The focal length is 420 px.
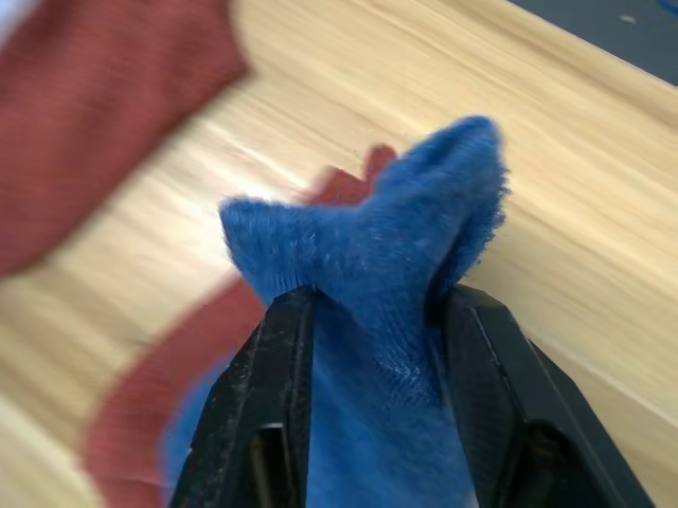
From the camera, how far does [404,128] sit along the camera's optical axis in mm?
156

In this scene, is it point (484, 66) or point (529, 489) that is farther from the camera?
point (484, 66)

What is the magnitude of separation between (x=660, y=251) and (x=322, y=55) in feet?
0.469

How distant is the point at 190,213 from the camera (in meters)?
0.162

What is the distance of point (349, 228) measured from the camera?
0.083m

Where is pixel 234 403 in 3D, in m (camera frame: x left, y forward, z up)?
(0.016, 0.063, -0.024)

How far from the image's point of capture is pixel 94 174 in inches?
6.34

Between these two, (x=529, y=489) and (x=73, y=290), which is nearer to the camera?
(x=529, y=489)

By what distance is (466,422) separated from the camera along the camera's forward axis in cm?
7.4

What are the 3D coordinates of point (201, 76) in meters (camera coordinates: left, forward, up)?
(0.054, 0.159, 0.067)

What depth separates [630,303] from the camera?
0.144 m

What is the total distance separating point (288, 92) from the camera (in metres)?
0.162

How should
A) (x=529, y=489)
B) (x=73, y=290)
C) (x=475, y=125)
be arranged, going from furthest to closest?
(x=73, y=290) > (x=475, y=125) > (x=529, y=489)

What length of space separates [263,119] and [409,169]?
0.311 ft

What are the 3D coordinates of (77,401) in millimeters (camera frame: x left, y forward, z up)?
(104, 161, -60)

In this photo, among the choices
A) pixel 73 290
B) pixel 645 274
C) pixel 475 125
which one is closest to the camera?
pixel 475 125

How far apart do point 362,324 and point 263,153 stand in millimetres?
96

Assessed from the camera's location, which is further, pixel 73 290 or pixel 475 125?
pixel 73 290

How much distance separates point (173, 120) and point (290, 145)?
0.048 meters

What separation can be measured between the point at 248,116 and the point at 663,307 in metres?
0.167

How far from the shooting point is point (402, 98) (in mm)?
157

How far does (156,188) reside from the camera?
164 millimetres

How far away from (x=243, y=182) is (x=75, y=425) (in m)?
0.117
